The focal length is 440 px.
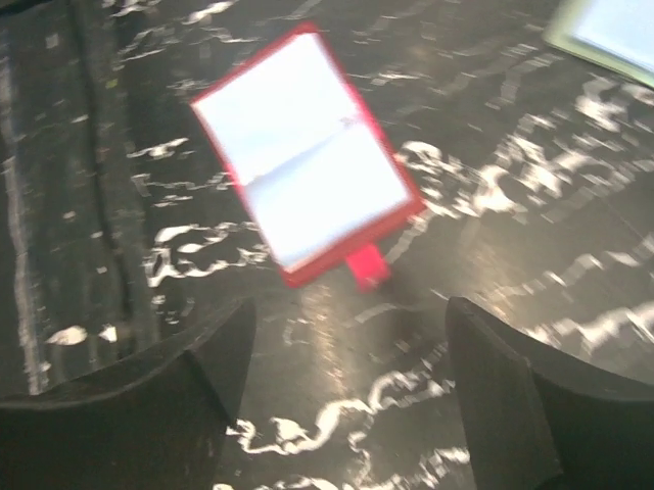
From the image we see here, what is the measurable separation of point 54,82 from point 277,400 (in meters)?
0.310

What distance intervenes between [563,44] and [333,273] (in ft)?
0.678

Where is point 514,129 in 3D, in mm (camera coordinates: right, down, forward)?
(119, -74, 274)

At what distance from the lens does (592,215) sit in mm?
256

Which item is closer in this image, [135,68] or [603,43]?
[603,43]

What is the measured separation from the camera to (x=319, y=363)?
0.932 ft

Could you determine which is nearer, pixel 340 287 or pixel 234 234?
pixel 340 287

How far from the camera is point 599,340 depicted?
9.68 inches

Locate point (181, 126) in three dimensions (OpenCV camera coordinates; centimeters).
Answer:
(-10.6, -8.7, 33.3)

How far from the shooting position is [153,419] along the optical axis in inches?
3.04

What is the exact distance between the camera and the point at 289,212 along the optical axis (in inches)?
11.61

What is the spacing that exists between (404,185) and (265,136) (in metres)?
0.102

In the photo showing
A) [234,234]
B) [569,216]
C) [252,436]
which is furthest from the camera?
[234,234]

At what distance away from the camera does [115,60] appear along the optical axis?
358 mm

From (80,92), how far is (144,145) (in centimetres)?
8.1

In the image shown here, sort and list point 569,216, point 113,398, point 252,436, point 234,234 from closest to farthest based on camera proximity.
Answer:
point 113,398 < point 569,216 < point 252,436 < point 234,234

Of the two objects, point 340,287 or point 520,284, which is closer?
point 520,284

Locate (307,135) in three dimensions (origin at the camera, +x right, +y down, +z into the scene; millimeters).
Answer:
(-13, -74, 300)

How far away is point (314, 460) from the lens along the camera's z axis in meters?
0.276

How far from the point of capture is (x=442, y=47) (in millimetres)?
293

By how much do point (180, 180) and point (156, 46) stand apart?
0.111m

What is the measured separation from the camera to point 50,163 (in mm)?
360

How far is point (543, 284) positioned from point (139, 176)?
289 millimetres
